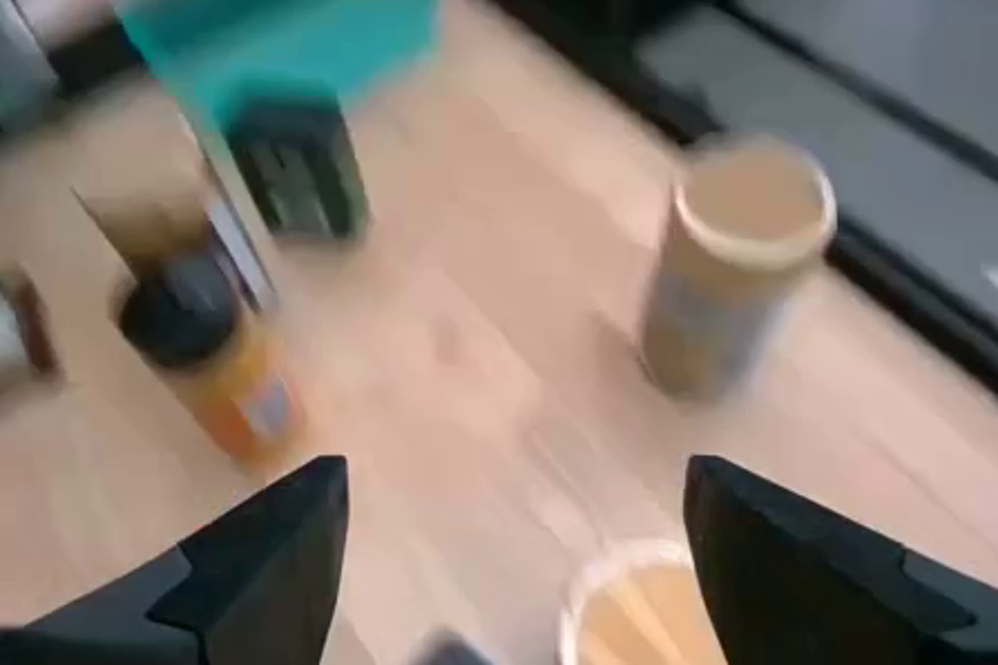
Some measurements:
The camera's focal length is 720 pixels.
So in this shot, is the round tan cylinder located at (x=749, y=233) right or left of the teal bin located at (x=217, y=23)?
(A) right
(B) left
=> A
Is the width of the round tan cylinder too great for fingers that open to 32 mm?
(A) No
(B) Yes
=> B
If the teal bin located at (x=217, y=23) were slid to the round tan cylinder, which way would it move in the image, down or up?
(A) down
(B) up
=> A
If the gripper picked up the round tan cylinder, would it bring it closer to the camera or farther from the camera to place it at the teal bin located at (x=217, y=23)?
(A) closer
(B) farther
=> B
